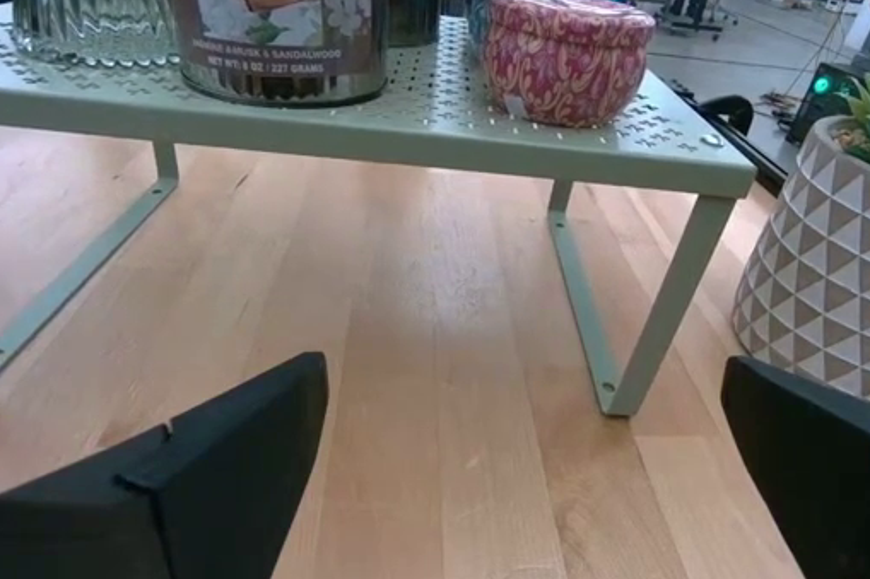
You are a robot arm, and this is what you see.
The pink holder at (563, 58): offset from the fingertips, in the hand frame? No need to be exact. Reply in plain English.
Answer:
You'd move 2 cm right, 6 cm up and 11 cm forward.
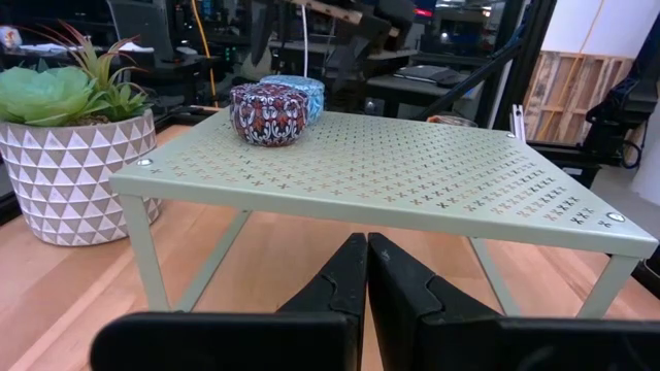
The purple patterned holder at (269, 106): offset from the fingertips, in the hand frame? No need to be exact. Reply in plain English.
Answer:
You'd move 6 cm left, 3 cm up and 14 cm forward.
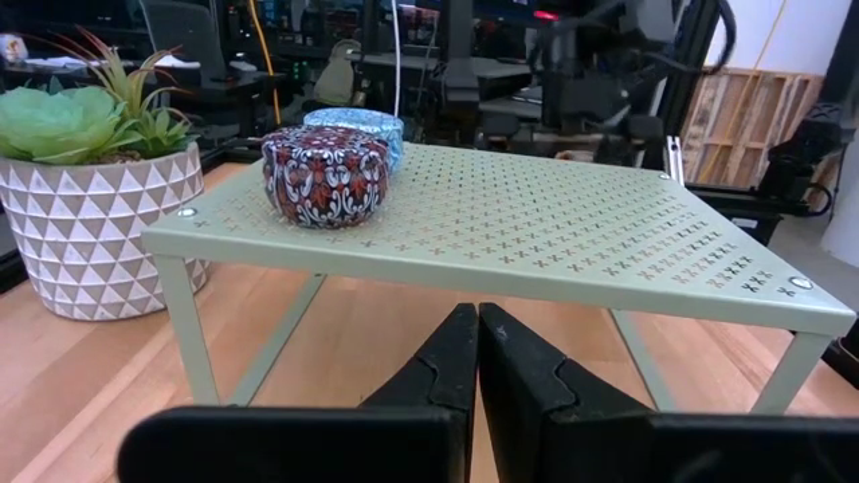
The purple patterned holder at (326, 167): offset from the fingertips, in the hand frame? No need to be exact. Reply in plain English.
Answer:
You'd move 6 cm left, 2 cm up and 9 cm forward.
